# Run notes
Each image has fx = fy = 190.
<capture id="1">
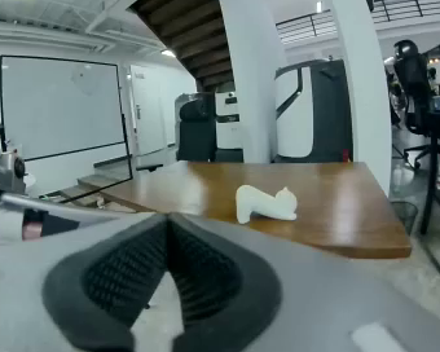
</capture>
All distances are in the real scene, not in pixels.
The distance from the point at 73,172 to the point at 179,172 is two hundred eighty centimetres.
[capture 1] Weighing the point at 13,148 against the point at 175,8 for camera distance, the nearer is the point at 13,148.
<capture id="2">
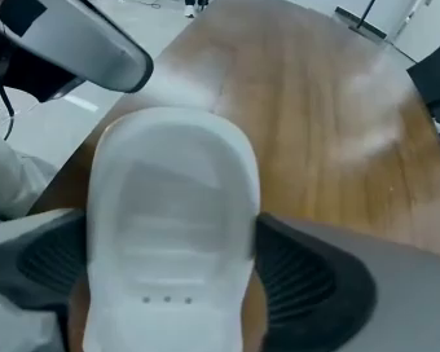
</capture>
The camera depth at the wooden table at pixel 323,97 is twenty-five centimetres.
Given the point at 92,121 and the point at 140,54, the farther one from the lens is the point at 92,121.
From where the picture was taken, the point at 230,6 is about thirty-one centimetres away.
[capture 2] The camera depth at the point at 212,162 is eight centimetres.
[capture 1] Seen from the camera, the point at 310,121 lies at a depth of one hundred sixty-two centimetres.
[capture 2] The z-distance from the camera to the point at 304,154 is twenty centimetres.
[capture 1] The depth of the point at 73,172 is two hundred seventy-three centimetres.
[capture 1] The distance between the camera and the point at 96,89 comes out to one hundred fifty-two centimetres.
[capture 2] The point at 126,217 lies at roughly eight centimetres from the camera.
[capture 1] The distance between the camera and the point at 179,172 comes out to one hundred two centimetres.
